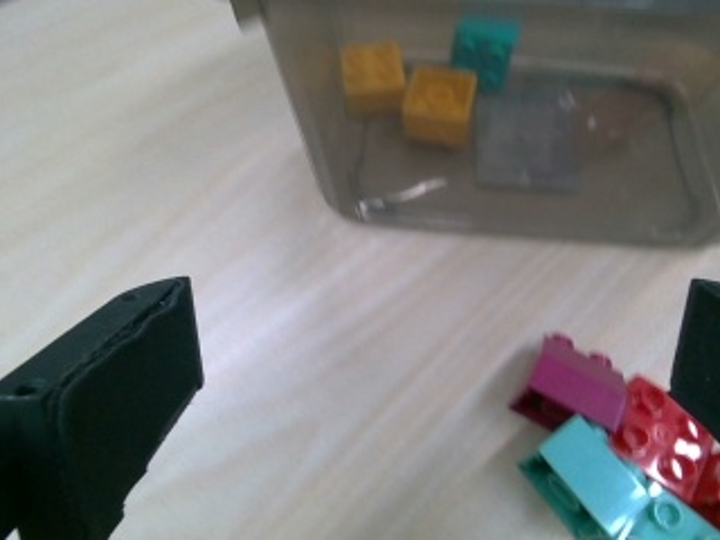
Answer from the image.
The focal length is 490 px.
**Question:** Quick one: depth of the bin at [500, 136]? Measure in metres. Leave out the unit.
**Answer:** 0.165

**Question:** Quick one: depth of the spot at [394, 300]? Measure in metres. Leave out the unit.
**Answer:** 0.215

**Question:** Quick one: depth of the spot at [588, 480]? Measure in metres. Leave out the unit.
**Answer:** 0.146

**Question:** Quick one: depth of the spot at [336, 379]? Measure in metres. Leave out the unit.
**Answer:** 0.199

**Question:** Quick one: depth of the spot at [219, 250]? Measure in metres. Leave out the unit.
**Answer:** 0.233

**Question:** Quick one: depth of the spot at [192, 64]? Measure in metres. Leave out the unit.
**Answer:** 0.303

